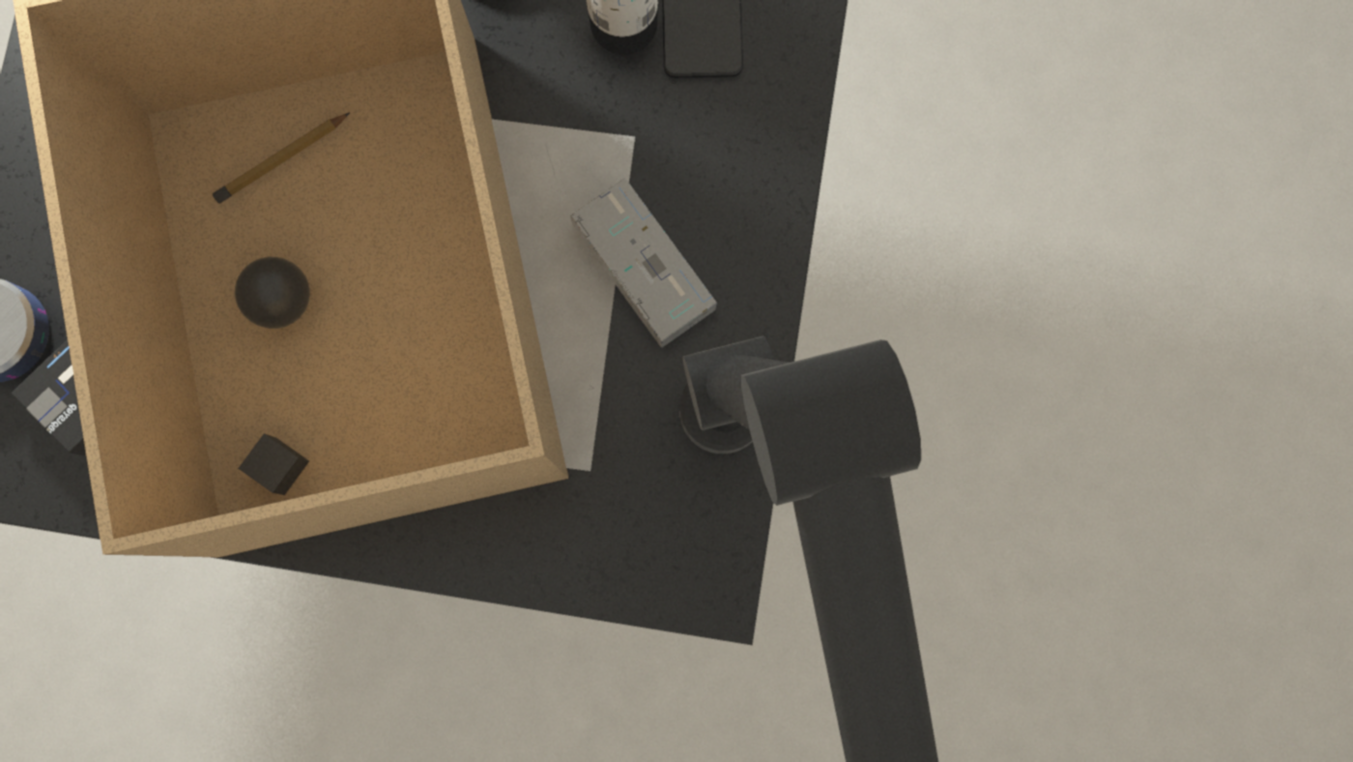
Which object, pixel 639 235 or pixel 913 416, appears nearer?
pixel 913 416

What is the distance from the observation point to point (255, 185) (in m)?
1.117

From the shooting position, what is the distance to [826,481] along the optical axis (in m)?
0.509

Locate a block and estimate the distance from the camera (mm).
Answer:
(273, 464), 1048 mm

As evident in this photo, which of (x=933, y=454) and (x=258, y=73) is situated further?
(x=933, y=454)

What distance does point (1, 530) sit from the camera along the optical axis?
1837 mm

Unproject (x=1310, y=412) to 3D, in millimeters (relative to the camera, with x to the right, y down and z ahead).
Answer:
(925, 46, 1878)

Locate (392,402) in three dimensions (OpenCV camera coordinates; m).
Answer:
(-0.240, 0.018, 1.091)

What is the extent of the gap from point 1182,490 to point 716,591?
1.051 metres

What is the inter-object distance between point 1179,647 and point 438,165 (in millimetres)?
1291

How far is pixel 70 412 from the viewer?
1059 mm

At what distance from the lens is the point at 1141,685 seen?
181.9 cm

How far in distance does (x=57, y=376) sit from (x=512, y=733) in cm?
93.4

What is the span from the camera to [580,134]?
3.704 feet

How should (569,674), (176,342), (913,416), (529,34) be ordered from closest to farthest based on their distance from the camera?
(913,416), (176,342), (529,34), (569,674)

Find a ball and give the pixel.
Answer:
[272,292]

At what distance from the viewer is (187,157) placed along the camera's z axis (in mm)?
1121

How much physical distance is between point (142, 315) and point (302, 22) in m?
0.264

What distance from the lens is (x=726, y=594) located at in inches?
42.26
